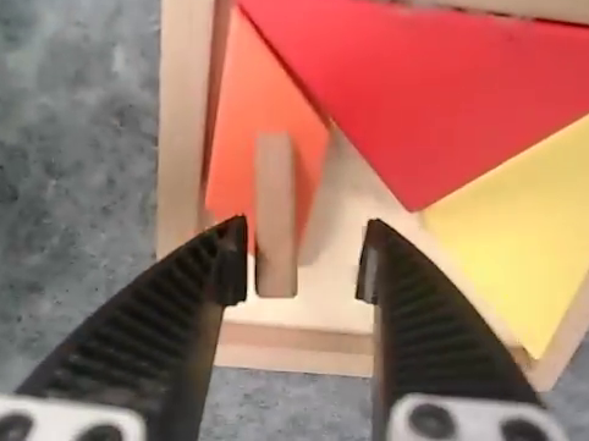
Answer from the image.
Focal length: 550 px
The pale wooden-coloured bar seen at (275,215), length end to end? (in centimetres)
3.8 cm
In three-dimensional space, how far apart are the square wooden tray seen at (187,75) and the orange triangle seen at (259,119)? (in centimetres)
1.8 cm
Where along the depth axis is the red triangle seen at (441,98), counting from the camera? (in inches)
4.6 in
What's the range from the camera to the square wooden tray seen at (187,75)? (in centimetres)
11.8 cm
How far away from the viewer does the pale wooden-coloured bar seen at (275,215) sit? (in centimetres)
12.4 cm
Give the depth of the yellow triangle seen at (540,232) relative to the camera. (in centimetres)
13.7 cm
